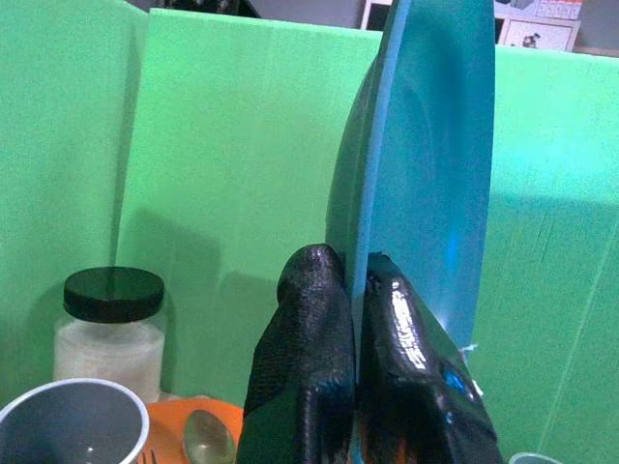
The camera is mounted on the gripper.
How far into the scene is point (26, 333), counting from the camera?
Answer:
15.6 inches
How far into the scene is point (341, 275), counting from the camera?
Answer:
3.0 inches
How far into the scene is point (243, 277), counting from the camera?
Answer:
17.6 inches
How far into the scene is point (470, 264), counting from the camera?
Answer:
9.7 inches
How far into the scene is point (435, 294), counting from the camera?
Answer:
9.1 inches
